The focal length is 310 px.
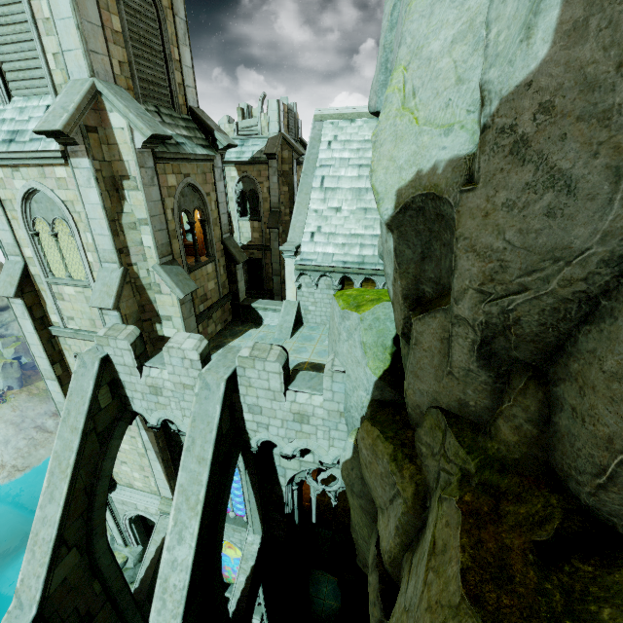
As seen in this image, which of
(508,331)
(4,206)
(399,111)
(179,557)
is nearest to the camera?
(508,331)

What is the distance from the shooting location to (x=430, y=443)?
487 centimetres

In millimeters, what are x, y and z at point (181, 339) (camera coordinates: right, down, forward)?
(-3758, 802, 9008)

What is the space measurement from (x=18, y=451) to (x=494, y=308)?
58567 millimetres

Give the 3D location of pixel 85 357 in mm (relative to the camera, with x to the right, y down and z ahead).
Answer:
(-6931, 1416, 9539)

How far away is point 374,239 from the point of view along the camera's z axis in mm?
13320

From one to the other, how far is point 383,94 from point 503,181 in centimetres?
522

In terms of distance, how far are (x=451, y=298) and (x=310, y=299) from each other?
10416mm

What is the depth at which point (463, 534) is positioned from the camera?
3.36m

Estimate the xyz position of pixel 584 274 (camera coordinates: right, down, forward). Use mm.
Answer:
(2498, -343, 2850)

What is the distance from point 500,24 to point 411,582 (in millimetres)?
6656

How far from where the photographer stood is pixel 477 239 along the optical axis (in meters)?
3.51

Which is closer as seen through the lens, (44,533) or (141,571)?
(44,533)

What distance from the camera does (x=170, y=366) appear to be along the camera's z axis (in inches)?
363

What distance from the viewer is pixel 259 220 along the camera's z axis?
76.7 feet

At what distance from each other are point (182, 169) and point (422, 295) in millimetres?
9859

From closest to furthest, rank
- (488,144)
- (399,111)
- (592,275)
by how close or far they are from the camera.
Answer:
(592,275), (488,144), (399,111)

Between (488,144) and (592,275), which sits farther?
(488,144)

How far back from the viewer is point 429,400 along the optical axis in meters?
5.05

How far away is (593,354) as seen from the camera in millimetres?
2961

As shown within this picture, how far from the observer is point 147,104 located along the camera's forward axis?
10211 mm

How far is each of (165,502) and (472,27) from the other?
17.9 metres

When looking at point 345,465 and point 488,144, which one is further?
point 345,465
